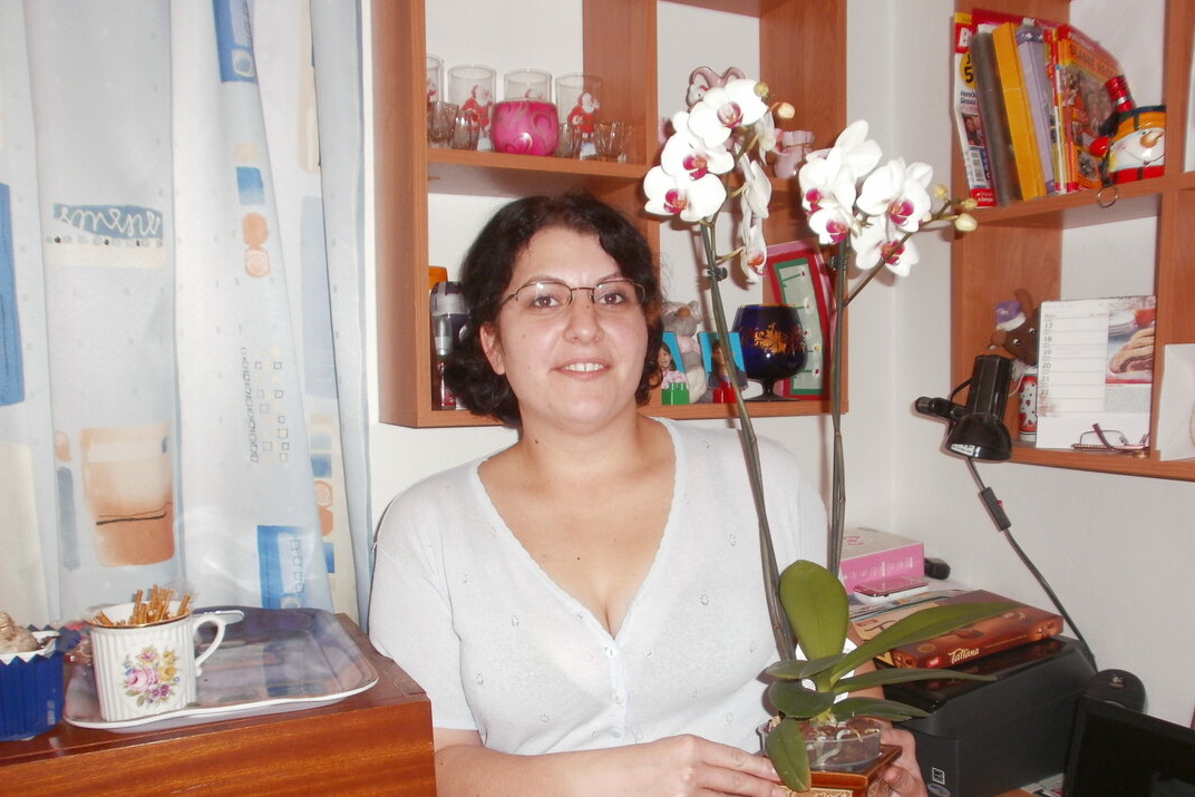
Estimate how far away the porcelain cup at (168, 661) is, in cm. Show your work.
Endpoints: (89, 632), (225, 632)
Real size ≈ 11.3 cm
Size in the image = 225 − 89 = 136 px
Focal length ≈ 1000 px
Distance from the camera = focal length × real size / size in the image = 1000 × 11.3 / 136 = 83.1 cm
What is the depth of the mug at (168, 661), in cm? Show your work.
Endpoints: (89, 632), (225, 632)
Real size ≈ 11.3 cm
Size in the image = 225 − 89 = 136 px
Distance from the camera = focal length × real size / size in the image = 1000 × 11.3 / 136 = 83.1 cm
